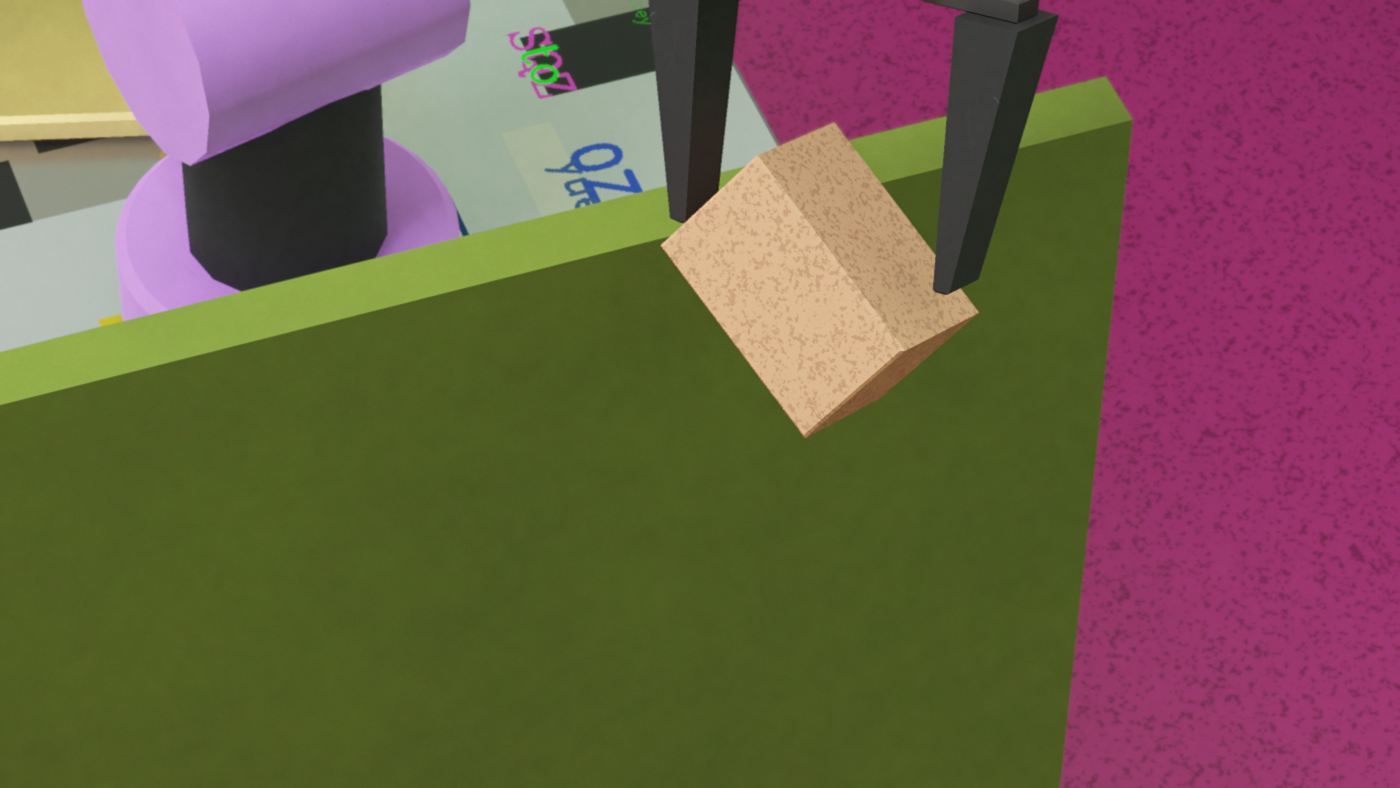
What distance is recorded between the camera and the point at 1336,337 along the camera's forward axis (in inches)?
109.87

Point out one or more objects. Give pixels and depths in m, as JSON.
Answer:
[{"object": "box", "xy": [817, 278], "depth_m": 1.314}]

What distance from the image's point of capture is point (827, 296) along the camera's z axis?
1.314 meters

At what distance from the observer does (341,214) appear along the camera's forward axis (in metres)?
1.654

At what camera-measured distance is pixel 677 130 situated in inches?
52.75

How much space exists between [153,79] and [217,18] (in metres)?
0.051

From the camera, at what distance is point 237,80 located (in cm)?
156.8

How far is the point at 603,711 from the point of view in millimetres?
1567

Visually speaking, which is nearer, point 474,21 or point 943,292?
point 943,292

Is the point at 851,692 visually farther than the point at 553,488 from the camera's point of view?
Yes

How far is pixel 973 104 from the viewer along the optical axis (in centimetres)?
128.7

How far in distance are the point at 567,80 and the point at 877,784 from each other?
0.310 metres

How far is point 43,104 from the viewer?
1.770 meters

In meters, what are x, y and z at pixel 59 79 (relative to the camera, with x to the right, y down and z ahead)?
(-0.233, -0.114, 1.780)

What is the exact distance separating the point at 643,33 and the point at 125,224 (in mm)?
229

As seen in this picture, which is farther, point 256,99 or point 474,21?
point 474,21

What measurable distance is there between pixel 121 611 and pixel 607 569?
0.158 meters

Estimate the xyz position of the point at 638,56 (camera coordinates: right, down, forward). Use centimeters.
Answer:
(-2.3, -12.5, 181.0)
